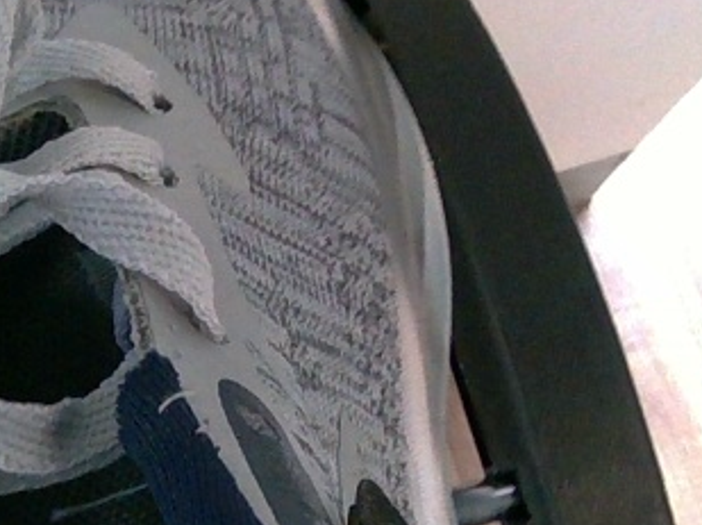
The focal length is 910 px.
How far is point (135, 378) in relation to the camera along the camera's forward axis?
7.3 centimetres

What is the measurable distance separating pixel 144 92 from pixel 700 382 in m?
0.676

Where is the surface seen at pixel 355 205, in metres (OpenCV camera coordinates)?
(0.000, -0.008, 0.137)

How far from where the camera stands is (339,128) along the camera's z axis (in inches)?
5.68

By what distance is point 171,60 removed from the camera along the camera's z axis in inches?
5.30

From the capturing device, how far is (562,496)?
0.131 m

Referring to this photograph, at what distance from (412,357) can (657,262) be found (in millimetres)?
654

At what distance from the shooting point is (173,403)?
0.072m

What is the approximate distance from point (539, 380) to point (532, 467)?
1.3 centimetres

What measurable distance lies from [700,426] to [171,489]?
0.706 meters

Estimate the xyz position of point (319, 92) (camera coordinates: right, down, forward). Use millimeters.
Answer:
(-5, -27, 146)

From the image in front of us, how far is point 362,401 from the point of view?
0.389 ft

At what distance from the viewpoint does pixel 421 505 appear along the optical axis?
0.120 m

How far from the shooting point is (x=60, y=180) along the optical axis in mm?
84

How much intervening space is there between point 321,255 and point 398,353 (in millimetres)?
18

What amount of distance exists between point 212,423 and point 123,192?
2.5cm

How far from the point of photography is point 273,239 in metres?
0.122

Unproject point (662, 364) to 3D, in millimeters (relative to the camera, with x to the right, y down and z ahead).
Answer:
(239, 80, 720)
